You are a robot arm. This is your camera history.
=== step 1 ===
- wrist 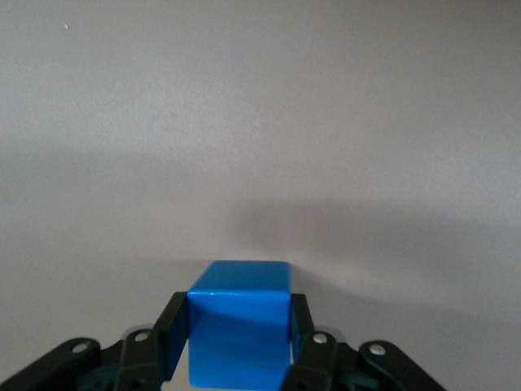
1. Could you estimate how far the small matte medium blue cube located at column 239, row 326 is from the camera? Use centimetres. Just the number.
14.2
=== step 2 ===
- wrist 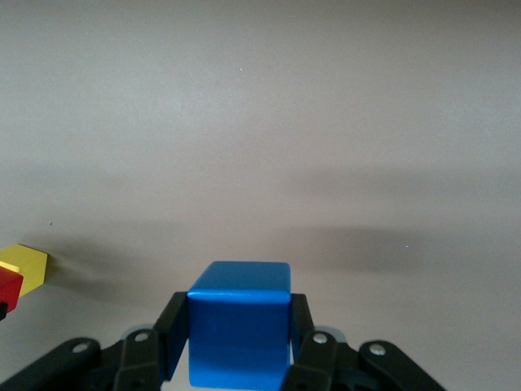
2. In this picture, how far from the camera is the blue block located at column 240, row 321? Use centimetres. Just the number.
14.0
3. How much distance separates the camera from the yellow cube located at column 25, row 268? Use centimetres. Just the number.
40.6
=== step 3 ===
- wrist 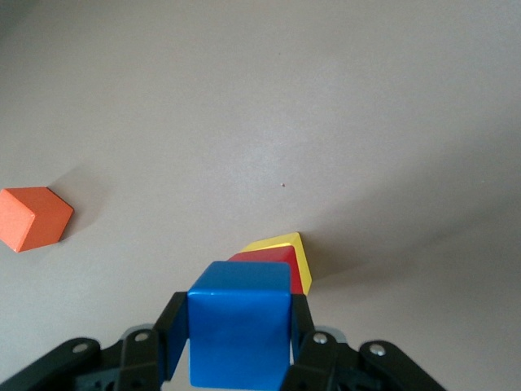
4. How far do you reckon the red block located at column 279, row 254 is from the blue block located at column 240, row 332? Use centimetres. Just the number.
9.4
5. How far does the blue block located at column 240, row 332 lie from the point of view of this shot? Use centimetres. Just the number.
13.9
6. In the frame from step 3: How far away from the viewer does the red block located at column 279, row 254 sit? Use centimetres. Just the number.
22.9
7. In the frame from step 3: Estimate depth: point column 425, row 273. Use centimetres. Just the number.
27.2
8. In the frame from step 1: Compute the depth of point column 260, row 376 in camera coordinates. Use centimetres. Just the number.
14.2
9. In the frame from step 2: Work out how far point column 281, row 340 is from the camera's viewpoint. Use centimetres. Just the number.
13.9
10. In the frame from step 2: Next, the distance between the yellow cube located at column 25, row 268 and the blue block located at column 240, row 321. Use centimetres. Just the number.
40.1
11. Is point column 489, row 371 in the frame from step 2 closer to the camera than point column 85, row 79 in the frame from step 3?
no
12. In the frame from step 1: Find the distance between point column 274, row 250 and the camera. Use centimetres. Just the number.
19.0
